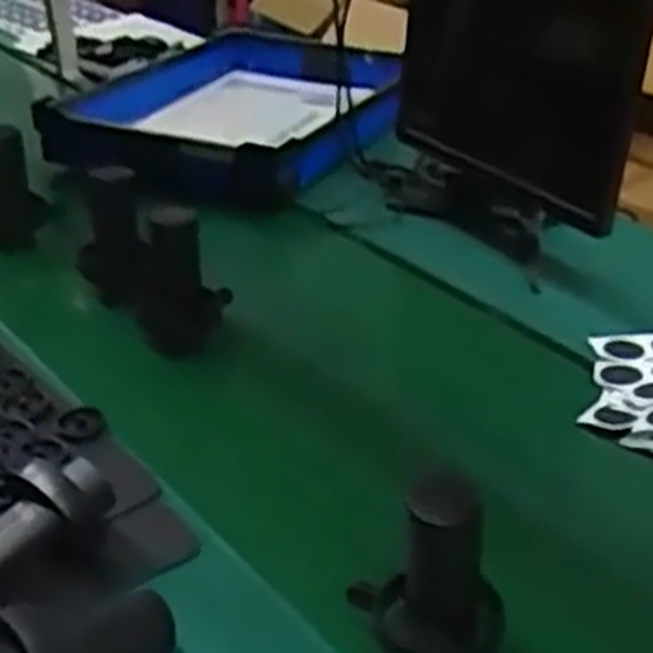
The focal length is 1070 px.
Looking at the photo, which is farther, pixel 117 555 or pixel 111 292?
pixel 111 292

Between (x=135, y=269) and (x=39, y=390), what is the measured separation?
196 mm

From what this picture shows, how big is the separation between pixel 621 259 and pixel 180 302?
1.956ft

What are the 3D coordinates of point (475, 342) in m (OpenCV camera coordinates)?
(0.177, 0.021, 1.275)

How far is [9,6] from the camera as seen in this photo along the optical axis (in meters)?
2.292

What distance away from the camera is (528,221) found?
1449 mm

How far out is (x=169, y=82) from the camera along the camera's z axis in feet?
6.961

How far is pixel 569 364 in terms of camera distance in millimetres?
1187

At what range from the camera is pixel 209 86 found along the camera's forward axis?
2.029m

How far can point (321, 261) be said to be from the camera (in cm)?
144.6

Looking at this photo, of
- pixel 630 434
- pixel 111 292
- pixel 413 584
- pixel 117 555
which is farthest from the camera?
pixel 111 292

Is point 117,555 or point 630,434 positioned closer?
point 117,555

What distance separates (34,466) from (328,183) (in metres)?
0.773

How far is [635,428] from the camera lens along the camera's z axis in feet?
3.506

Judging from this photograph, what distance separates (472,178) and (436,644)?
82.2 cm

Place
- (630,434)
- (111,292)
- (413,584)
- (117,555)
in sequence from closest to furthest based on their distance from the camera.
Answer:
(413,584) → (117,555) → (630,434) → (111,292)

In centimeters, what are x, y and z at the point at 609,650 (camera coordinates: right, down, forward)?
(21.9, 25.0, 79.9)

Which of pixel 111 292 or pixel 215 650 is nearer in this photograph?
pixel 215 650

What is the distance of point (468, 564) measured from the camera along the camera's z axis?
2.403 ft

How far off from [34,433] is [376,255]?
1.775ft

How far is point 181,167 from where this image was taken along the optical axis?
5.080 ft

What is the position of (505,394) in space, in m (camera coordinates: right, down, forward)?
(0.200, 0.078, 1.196)

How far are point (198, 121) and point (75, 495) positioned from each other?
1.278m
